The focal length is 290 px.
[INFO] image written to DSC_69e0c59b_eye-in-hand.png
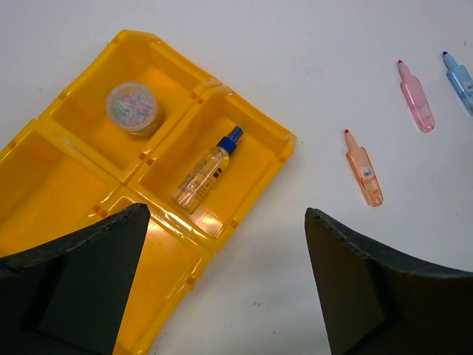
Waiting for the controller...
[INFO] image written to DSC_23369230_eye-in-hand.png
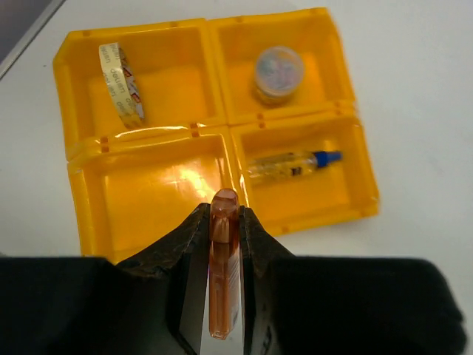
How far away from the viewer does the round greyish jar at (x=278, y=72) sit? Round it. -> It's roughly 35 cm from the lens.
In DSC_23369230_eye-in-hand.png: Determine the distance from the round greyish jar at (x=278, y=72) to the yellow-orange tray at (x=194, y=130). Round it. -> Estimated: 13 cm.
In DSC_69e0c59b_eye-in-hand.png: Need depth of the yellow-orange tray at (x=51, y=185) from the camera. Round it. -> The camera is 36 cm from the yellow-orange tray at (x=51, y=185).
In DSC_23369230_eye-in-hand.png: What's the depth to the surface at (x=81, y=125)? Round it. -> 32 cm, roughly.
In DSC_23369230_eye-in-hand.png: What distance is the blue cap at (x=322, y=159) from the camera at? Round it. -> Looks like 36 cm.
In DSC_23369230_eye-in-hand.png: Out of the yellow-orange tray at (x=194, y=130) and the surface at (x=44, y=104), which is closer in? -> The nearer one is the yellow-orange tray at (x=194, y=130).
